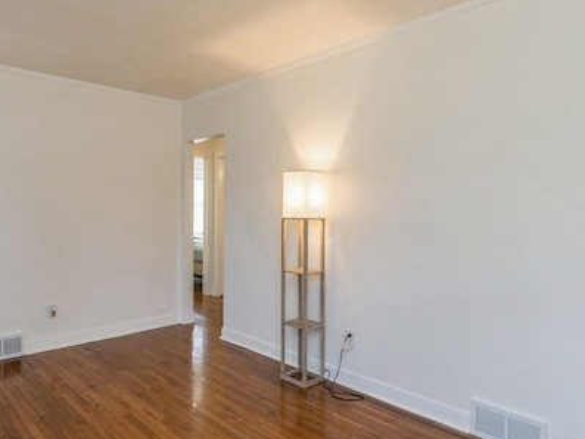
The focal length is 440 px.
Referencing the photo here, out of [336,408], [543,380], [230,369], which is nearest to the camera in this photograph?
[543,380]

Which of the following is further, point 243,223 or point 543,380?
point 243,223

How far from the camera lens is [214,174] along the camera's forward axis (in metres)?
6.55

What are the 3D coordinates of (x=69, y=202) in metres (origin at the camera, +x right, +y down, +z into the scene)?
(-2.20, -0.17, 4.11)

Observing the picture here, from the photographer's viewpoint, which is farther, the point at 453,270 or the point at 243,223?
the point at 243,223

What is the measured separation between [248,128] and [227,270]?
1.45 m

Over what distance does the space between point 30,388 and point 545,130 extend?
3.82 meters

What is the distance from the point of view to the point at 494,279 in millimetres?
2867

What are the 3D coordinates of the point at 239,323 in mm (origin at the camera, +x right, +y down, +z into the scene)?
(-551, 1039, 4444)

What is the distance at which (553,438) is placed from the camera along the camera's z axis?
8.78 ft

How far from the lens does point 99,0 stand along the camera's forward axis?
8.34 feet

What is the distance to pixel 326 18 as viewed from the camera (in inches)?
118

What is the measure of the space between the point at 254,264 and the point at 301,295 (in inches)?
31.3

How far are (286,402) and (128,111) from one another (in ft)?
10.8

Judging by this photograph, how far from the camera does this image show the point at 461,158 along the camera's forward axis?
2.98 meters

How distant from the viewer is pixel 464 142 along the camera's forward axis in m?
2.97

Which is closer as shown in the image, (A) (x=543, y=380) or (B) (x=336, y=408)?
(A) (x=543, y=380)

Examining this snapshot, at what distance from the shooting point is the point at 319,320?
377cm

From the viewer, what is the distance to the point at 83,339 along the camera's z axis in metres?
4.22

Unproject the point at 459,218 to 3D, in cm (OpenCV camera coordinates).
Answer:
(102, -1, 300)

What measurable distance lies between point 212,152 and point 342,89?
337 cm

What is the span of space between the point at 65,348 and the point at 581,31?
178 inches

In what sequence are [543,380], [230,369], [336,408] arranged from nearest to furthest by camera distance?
[543,380], [336,408], [230,369]
